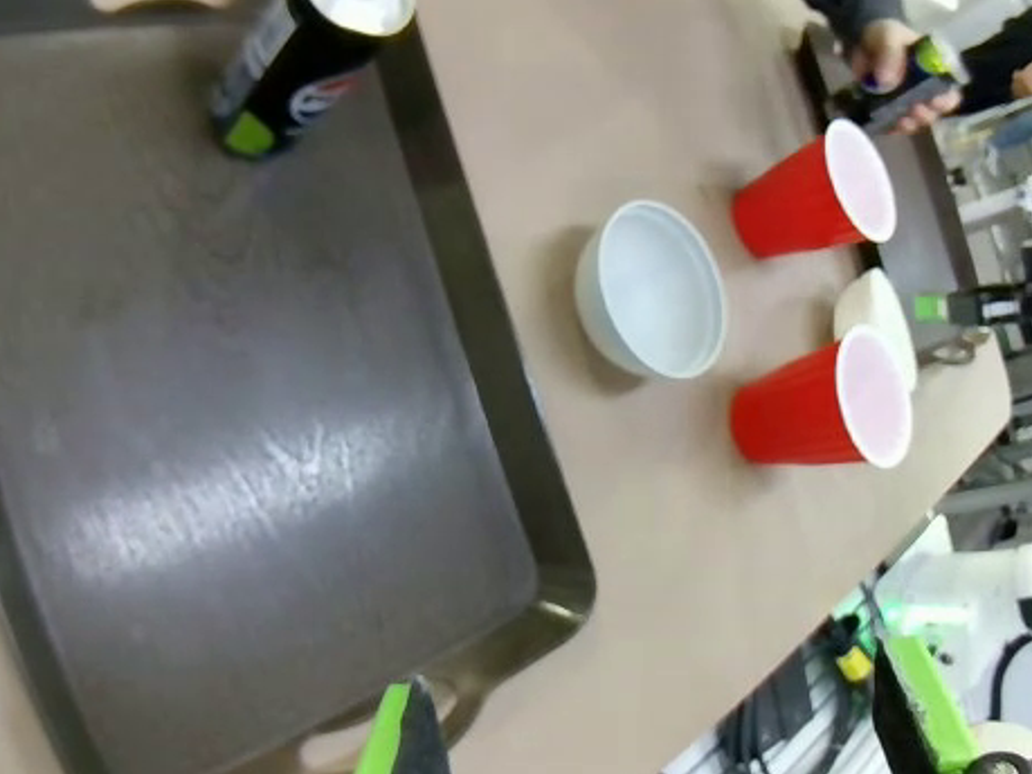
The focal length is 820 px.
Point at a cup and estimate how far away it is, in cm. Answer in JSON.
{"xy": [821, 199], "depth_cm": 57.1}
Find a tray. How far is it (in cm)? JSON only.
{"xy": [255, 457], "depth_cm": 36.1}
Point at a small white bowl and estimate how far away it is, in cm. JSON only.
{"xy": [650, 284], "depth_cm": 55.6}
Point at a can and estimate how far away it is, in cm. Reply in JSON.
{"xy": [345, 1], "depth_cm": 29.8}
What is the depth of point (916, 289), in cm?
87.0
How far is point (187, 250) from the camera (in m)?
0.354
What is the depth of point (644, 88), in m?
0.636
